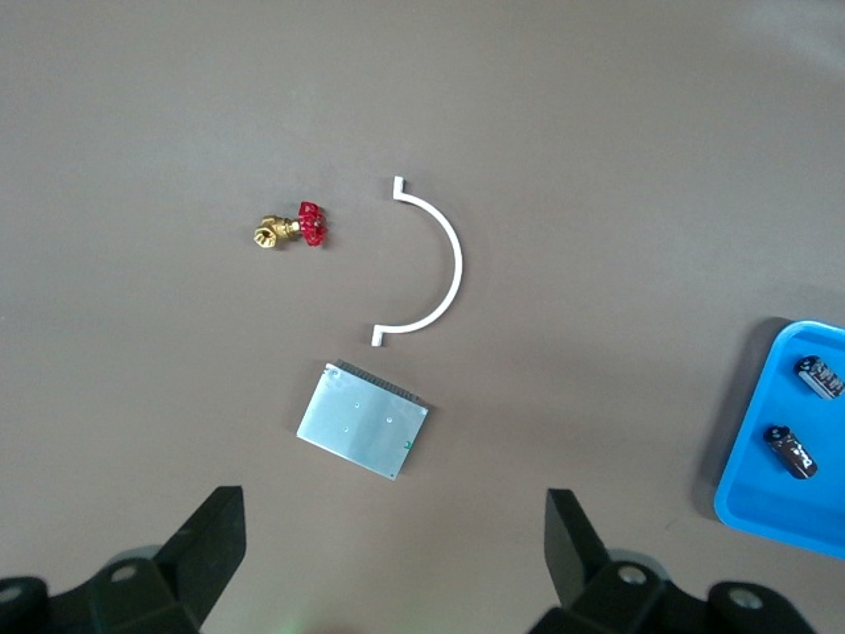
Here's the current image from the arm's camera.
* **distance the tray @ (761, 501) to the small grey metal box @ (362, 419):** 50.7 cm
